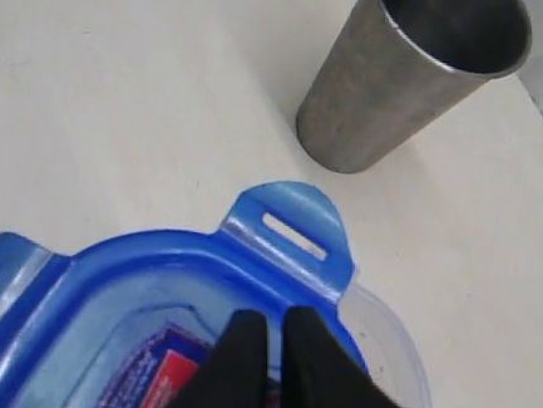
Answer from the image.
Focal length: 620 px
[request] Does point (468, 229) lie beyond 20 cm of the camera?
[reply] yes
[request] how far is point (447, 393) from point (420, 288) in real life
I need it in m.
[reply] 0.064
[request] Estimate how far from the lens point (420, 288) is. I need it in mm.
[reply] 390
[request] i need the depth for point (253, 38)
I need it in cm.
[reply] 43.0
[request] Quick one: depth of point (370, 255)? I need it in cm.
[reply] 38.7
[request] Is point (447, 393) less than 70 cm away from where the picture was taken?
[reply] yes
